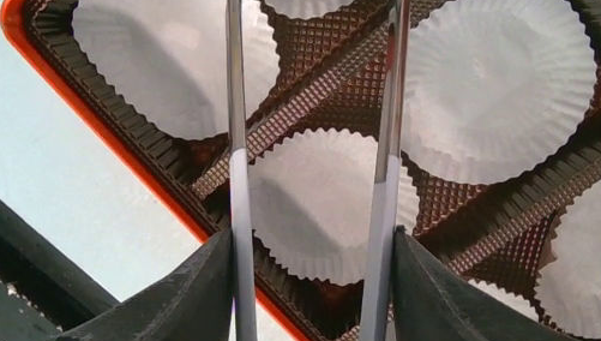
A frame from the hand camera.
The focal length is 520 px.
- How far into the scene is the spot at pixel 299,220, counting from the camera?
- approximately 27.5 centimetres
- How far into the scene is the spot at pixel 421,147, counting from the camera?
- approximately 25.8 centimetres
- How far into the scene is the spot at pixel 128,45, counting from the camera?
- approximately 25.5 centimetres
- How far into the scene is the spot at pixel 221,173, counting from the camera?
- approximately 23.1 centimetres
- How far into the scene is the spot at pixel 536,178, counting from the camera?
- approximately 23.9 centimetres
- How far into the scene is the spot at pixel 406,183, counting from the camera?
- approximately 25.2 centimetres
- For the log: distance between the spot at pixel 221,173 and the spot at pixel 559,39?
- approximately 16.5 centimetres
- The spot at pixel 559,39 is how far from the camera?
- approximately 23.2 centimetres
